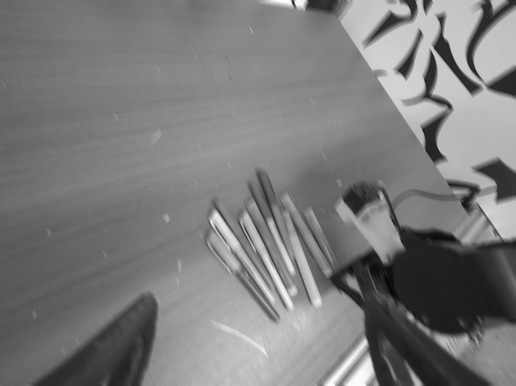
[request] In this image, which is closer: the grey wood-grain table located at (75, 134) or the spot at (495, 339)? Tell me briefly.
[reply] The grey wood-grain table located at (75, 134) is in front.
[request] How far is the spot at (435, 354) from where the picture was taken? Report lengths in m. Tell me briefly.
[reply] Somewhere near 0.064 meters.
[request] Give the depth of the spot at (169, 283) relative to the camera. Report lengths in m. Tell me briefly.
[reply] I'd say 0.254 meters.
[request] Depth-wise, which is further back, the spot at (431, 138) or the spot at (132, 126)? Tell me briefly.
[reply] That's the spot at (431, 138).
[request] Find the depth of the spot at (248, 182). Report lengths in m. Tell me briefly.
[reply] Approximately 0.348 meters.
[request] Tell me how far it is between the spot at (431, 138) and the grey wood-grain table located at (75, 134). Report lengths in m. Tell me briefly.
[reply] Roughly 0.844 meters in a straight line.
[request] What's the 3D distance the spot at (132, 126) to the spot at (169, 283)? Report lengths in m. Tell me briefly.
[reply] 0.209 meters
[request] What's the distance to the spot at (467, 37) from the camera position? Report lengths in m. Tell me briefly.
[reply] It's about 0.527 meters away.
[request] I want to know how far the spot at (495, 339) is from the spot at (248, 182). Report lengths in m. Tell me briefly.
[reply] They're about 0.555 meters apart.
